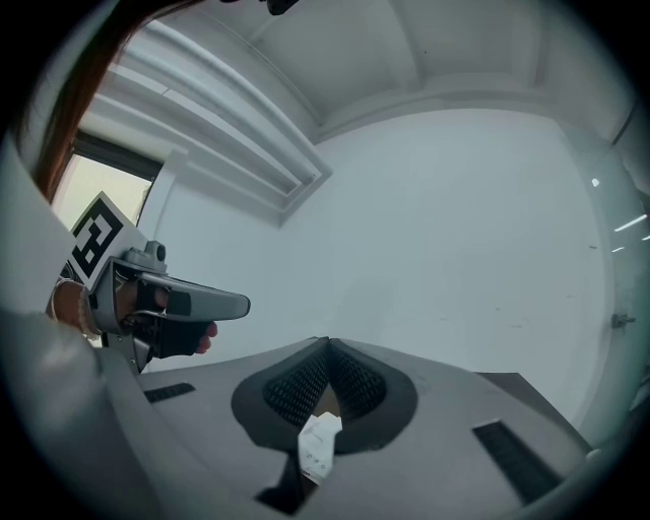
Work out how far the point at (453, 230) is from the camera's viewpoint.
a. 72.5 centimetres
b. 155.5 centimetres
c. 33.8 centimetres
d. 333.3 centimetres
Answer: a. 72.5 centimetres
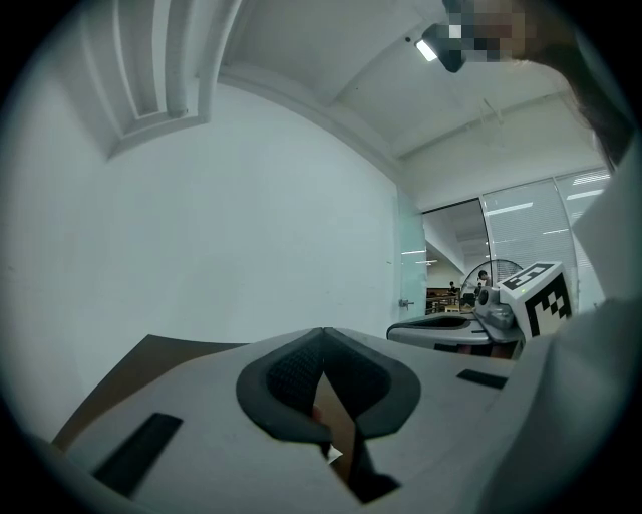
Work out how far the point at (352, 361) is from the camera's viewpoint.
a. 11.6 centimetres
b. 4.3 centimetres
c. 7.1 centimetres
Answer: c. 7.1 centimetres
